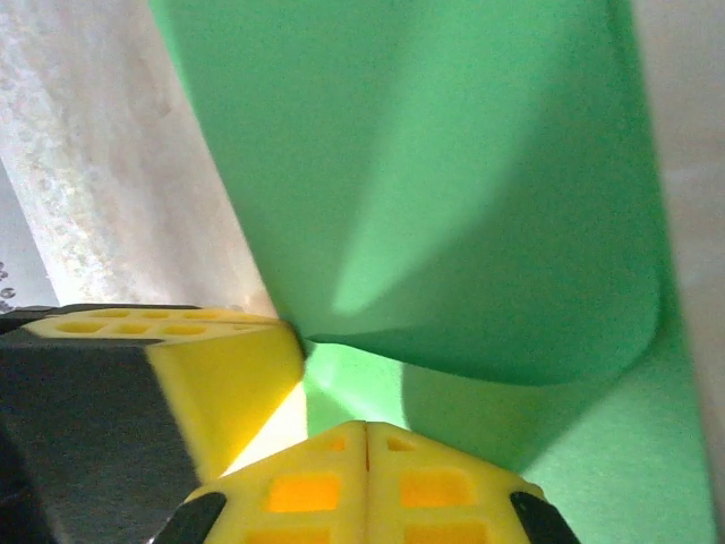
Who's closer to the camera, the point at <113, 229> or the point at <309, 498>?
point at <309, 498>
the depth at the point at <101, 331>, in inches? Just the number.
4.1
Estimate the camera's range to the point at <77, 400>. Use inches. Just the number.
3.6
